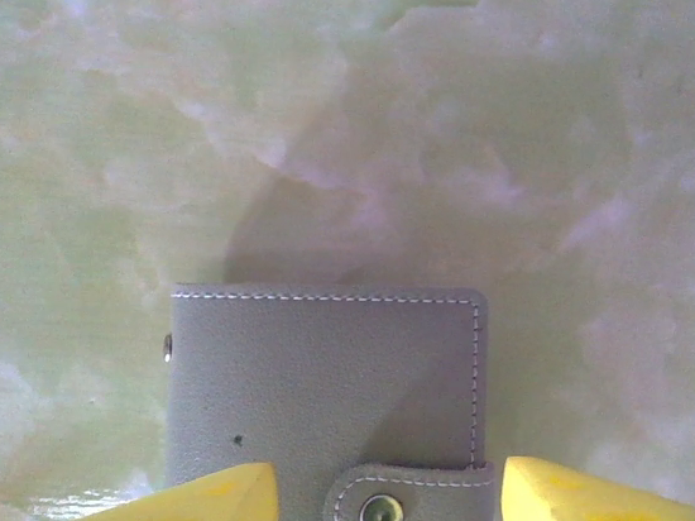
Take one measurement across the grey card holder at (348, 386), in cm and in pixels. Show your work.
Actual size: about 7.4 cm
Edges: (168, 439), (483, 439)
Size in the image = 483 - 168 = 315 px
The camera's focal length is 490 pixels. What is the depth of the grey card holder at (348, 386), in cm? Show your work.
Depth = focal length * actual size / size in the image = 490 * 7.4 / 315 = 11.5 cm
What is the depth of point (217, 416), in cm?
11.2
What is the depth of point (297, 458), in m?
0.114
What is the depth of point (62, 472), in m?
0.132
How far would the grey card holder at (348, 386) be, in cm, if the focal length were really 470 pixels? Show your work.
Depth = focal length * actual size / size in the image = 470 * 7.4 / 315 = 11.0 cm
